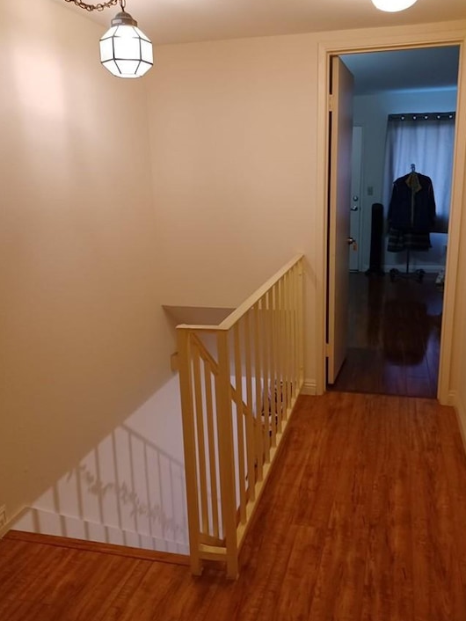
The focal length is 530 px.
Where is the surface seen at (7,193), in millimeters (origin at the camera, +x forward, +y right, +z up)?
(2381, -985, 512)

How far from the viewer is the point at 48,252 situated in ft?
8.81

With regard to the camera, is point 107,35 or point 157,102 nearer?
point 107,35

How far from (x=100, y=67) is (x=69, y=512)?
2.45 m

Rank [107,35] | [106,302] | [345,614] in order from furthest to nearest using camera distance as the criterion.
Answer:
[106,302], [107,35], [345,614]

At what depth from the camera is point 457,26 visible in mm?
2948

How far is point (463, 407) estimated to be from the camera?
10.1ft

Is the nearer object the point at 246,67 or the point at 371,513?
the point at 371,513

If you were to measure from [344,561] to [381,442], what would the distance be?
105cm

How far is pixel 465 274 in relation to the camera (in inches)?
125

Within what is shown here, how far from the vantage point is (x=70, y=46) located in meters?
2.78

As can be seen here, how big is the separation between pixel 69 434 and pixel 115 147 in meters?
1.71

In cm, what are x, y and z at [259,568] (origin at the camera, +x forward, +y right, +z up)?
(204, 10, -101)

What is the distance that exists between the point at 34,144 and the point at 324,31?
5.92 ft

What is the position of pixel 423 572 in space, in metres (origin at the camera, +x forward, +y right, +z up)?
(1.98, 0.73, -1.00)

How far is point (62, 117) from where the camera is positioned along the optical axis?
2.75m

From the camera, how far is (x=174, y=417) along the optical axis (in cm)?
409

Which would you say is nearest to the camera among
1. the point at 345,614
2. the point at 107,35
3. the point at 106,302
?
the point at 345,614

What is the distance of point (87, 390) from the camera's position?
120 inches

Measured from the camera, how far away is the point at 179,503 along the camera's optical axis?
3.75 metres

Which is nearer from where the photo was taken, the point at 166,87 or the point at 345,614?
the point at 345,614

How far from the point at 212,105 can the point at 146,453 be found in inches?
93.0

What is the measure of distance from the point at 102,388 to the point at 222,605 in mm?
1648
